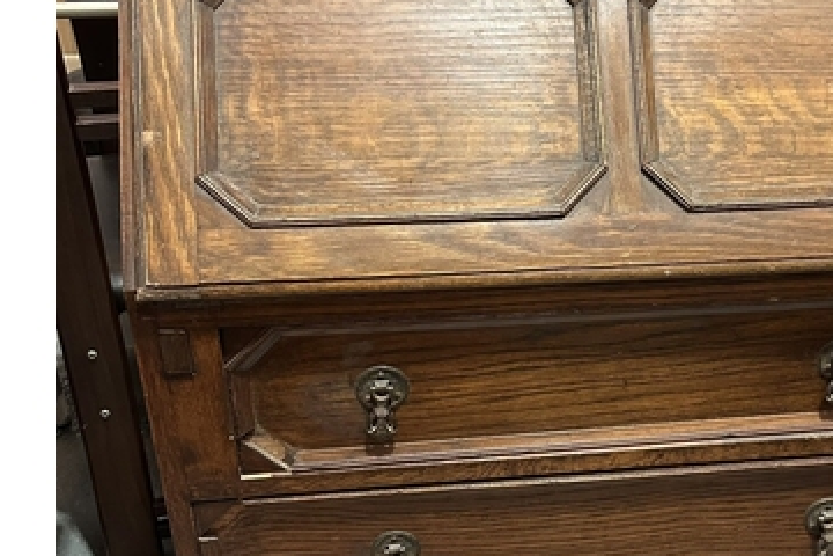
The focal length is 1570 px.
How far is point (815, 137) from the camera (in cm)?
133.1
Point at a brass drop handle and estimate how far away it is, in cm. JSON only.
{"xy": [382, 399], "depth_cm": 132.5}
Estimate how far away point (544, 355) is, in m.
1.349
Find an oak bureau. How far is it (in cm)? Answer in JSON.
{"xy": [581, 286], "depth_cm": 129.4}
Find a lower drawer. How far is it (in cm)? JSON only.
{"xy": [593, 538], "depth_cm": 145.1}
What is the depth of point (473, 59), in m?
1.306
